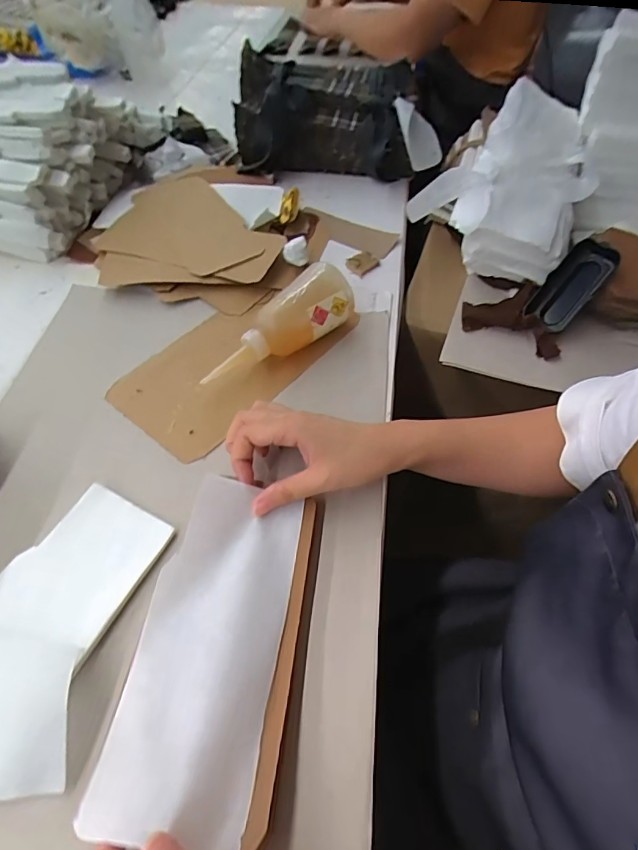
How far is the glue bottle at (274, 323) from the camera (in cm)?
46.6
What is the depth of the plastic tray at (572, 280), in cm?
53.0
